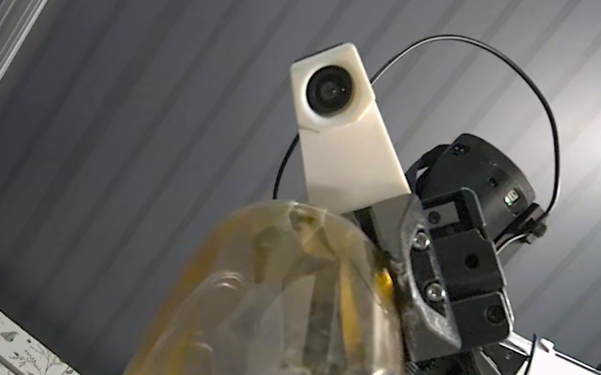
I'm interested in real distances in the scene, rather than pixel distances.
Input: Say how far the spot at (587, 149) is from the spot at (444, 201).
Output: ~61.1 cm
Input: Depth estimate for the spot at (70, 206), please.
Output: ~71.8 cm
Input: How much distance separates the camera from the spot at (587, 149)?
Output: ~78.8 cm
